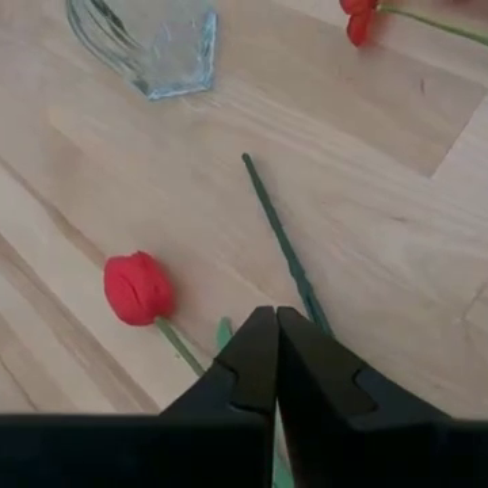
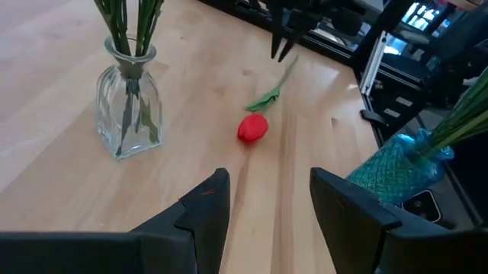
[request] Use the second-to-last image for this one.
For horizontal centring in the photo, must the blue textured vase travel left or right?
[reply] right
